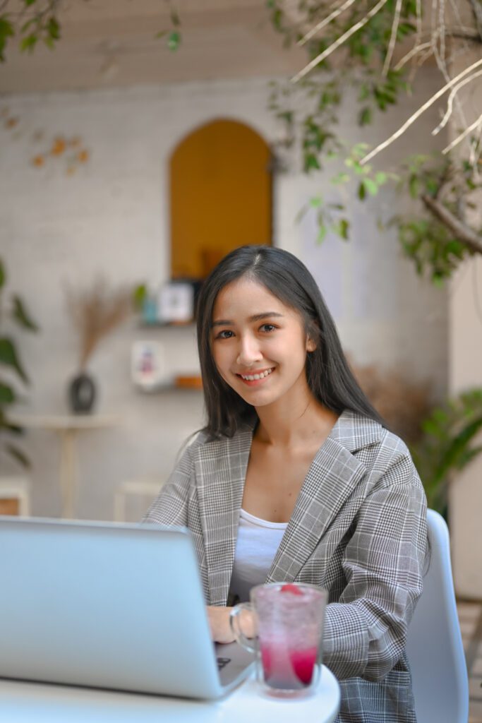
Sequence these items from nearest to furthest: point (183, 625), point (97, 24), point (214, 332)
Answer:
point (183, 625) → point (214, 332) → point (97, 24)

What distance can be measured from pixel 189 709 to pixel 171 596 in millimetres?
129

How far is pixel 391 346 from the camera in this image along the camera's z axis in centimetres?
522

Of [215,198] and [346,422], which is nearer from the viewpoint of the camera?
[346,422]

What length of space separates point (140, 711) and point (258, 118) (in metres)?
4.90

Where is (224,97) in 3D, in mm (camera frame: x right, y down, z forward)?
(-100, -1619, 5520)

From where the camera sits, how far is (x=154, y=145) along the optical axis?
18.6 feet

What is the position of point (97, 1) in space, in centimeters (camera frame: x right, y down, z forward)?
(-68, -170, 425)

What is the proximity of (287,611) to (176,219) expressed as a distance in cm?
487

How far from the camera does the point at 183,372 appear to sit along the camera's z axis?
564 centimetres

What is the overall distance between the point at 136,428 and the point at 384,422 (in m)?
4.24

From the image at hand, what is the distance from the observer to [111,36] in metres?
4.89

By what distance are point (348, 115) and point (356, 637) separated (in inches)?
175

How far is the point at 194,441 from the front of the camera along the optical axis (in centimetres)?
174

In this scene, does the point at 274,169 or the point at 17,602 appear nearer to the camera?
the point at 17,602

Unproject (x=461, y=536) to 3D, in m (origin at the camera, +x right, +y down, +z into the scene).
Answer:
(1.11, 0.88, 4.52)

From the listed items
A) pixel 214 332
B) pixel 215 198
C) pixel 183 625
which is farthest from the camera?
pixel 215 198

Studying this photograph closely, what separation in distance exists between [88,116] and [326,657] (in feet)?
16.8

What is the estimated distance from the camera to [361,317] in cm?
528

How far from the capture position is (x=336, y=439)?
5.00 feet

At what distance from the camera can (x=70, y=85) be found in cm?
576

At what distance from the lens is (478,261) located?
442 centimetres

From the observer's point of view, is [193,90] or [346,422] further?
[193,90]
